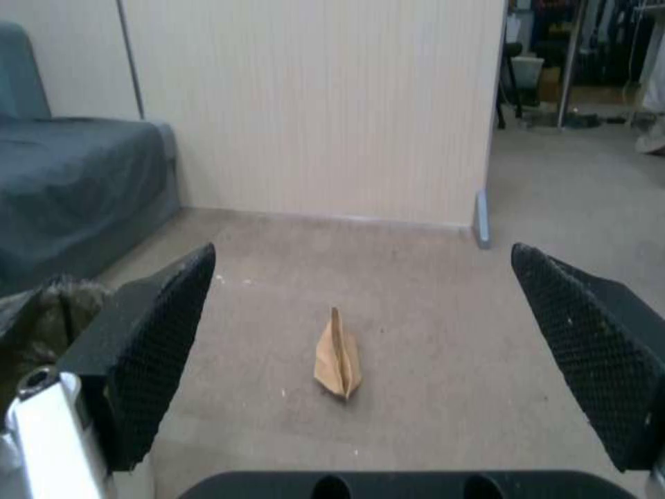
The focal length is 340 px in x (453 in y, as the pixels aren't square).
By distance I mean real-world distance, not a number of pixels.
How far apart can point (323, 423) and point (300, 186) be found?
2.812 feet

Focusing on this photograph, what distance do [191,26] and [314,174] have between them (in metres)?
0.602

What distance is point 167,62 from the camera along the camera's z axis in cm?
129.2

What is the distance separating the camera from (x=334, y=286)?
100.7 centimetres

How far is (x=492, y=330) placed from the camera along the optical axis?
2.752ft

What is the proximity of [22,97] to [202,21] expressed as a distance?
0.800m

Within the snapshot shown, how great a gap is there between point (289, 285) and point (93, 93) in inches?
43.27

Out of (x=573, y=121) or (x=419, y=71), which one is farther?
(x=573, y=121)

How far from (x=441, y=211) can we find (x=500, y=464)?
834 mm

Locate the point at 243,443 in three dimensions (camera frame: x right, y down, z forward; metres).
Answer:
(-0.163, 0.264, 0.614)

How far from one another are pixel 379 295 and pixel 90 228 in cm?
87.1

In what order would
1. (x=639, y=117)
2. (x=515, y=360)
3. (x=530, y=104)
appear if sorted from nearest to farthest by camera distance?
(x=515, y=360), (x=639, y=117), (x=530, y=104)

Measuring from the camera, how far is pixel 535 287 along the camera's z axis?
0.107 meters

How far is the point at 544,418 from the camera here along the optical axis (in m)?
0.632

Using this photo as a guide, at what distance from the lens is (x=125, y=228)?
1.180m

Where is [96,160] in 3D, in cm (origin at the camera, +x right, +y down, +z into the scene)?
(-71.8, -20.7, 102.1)

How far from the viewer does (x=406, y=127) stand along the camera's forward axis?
47.53 inches

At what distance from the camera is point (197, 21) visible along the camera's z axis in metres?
1.213

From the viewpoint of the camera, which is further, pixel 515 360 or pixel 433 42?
pixel 433 42

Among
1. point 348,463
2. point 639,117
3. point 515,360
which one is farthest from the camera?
point 639,117

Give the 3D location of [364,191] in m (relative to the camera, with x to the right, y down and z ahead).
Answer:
(0.125, -0.175, 1.327)

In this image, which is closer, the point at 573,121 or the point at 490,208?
the point at 490,208

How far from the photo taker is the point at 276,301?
3.151 ft
